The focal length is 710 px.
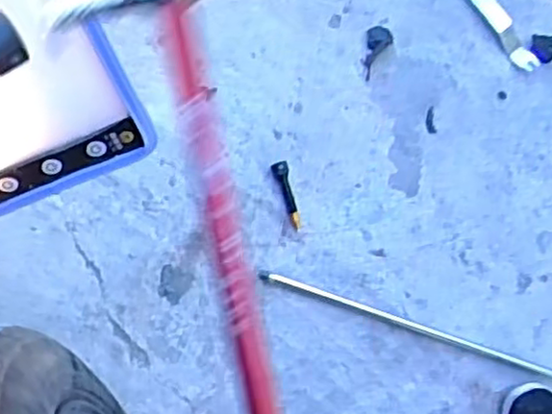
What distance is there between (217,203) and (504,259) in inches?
31.11

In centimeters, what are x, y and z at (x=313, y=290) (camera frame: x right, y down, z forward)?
(4.8, 10.9, 92.7)

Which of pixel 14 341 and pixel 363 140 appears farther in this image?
pixel 363 140

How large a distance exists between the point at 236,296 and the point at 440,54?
775mm

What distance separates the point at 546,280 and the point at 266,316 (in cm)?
37.4

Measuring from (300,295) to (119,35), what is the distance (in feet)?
1.323

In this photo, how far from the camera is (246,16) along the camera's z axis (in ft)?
2.975

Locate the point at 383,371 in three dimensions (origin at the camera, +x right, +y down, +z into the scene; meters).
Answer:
(0.143, 0.222, 0.962)

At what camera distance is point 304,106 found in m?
0.921

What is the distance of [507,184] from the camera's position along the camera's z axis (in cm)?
97.2

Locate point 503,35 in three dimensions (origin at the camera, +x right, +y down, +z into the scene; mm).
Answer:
(289, -220, 977)

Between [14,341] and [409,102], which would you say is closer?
[14,341]

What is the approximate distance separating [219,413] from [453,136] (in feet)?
1.535

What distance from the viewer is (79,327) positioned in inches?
34.69

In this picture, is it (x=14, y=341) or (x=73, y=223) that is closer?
(x=14, y=341)

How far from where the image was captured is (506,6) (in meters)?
0.978

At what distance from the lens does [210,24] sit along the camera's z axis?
0.883m

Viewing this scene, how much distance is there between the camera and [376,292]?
0.945 meters

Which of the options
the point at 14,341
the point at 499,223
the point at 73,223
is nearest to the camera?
the point at 14,341

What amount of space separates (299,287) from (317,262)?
0.040m

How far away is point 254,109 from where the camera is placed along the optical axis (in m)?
0.906

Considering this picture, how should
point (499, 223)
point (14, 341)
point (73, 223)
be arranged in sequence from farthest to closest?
point (499, 223) → point (73, 223) → point (14, 341)

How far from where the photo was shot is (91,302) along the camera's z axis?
2.899ft
